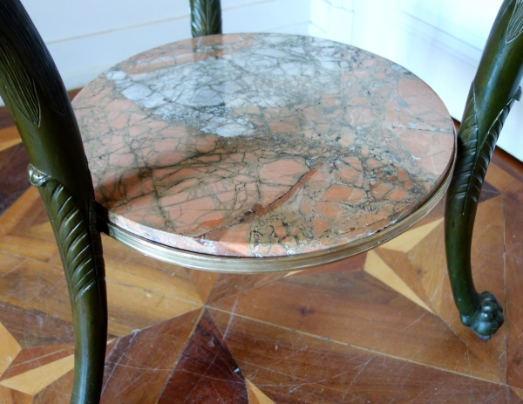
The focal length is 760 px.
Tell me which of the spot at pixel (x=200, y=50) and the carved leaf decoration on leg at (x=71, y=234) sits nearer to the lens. The carved leaf decoration on leg at (x=71, y=234)
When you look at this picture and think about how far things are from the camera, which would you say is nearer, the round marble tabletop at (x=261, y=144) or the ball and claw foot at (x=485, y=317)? The round marble tabletop
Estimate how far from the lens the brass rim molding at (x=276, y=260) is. ~677 millimetres
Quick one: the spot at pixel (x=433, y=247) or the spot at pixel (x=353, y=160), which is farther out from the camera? The spot at pixel (x=433, y=247)
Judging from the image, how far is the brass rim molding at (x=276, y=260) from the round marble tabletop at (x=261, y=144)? ~144 millimetres
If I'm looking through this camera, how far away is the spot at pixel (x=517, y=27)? ~721 millimetres
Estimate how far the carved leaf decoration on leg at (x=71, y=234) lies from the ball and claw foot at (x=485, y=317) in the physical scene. ~522 millimetres
